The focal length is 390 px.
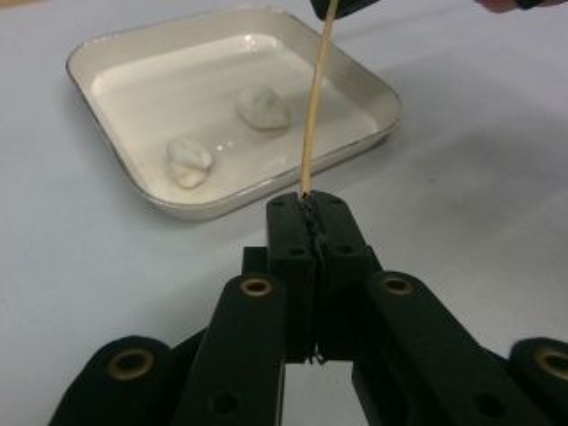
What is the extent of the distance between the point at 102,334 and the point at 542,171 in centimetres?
23.3

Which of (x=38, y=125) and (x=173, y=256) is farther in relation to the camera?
(x=38, y=125)

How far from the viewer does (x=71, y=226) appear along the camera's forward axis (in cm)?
16.6

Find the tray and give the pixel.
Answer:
(370, 134)

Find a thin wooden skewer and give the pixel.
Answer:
[315,114]

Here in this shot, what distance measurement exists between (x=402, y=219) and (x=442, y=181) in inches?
1.49

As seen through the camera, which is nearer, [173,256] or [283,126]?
[173,256]

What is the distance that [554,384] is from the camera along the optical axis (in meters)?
0.055

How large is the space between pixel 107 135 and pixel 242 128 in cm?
7.1

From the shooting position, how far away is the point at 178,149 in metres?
0.176

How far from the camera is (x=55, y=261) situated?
15.5 cm

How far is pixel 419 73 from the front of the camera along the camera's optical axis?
0.269 m

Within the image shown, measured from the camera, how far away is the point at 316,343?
0.268 ft

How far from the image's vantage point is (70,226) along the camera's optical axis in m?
0.166

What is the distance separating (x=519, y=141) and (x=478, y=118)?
27mm

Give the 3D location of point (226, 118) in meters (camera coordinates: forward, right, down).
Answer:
(0.218, -0.033, -0.054)

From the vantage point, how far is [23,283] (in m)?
0.148

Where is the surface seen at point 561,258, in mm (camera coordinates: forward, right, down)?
(181, 127, 21)

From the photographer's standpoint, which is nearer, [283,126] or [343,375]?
[343,375]
